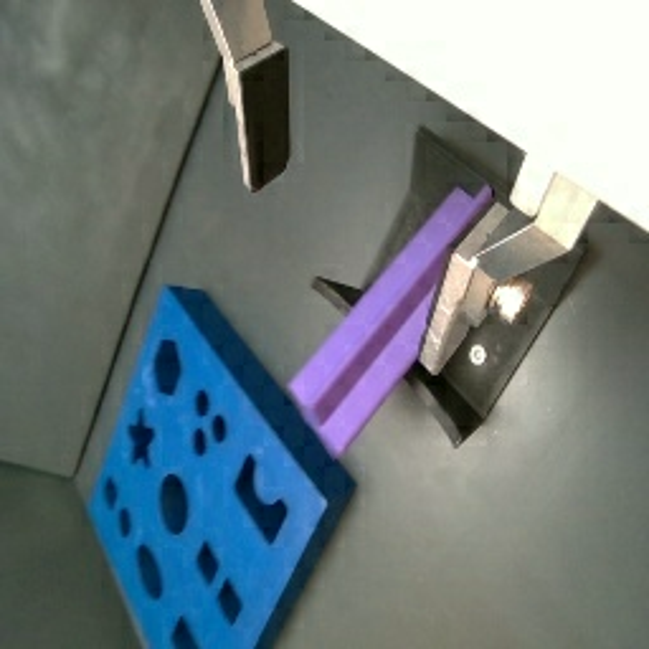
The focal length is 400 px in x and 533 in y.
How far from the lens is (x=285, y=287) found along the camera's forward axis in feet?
1.22

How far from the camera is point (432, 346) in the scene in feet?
0.44

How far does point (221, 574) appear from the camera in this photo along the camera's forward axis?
1.109 ft

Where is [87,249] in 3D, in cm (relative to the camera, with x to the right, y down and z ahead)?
(-26.7, -6.8, 45.8)

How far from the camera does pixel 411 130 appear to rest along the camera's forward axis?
311mm

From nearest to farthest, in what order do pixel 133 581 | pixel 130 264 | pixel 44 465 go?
pixel 133 581 → pixel 130 264 → pixel 44 465

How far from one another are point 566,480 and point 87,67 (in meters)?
0.50

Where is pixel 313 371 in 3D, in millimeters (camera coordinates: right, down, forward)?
(-2, 19, 224)

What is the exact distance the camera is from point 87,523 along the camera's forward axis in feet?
1.73

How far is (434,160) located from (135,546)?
389 millimetres

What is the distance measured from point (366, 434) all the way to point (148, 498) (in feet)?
0.75

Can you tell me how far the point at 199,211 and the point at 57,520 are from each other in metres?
0.36

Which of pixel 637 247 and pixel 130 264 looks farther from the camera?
pixel 130 264

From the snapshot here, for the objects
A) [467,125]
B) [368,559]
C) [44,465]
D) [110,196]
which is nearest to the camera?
[467,125]

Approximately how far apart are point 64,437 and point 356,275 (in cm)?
44.4

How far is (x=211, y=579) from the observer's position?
1.152 feet

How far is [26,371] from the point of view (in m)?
0.49

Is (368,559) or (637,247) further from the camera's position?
(368,559)

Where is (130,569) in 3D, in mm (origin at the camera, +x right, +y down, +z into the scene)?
(-191, 186, 404)

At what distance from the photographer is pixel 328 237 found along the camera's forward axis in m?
0.35

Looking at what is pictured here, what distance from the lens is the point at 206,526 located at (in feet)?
1.14

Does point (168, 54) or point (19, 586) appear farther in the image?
point (19, 586)

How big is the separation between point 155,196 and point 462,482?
38.8cm
